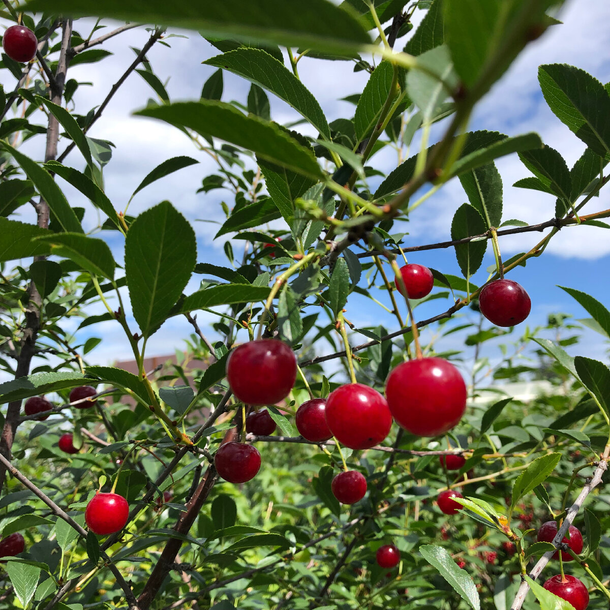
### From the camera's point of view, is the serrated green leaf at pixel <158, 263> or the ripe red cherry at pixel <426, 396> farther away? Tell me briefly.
My answer is the serrated green leaf.

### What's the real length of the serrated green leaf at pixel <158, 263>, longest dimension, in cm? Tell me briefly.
around 4cm

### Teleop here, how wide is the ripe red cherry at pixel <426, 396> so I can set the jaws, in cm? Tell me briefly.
roughly 2cm

